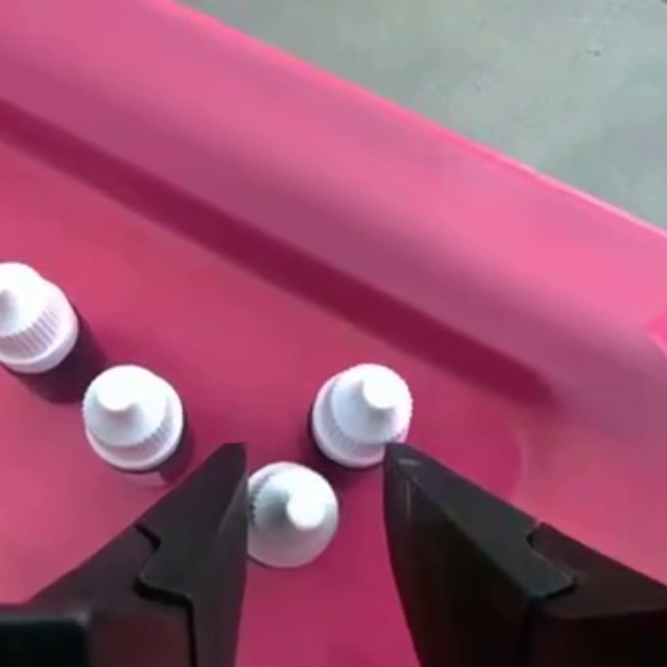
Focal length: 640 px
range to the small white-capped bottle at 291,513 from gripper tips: 1.1 cm.
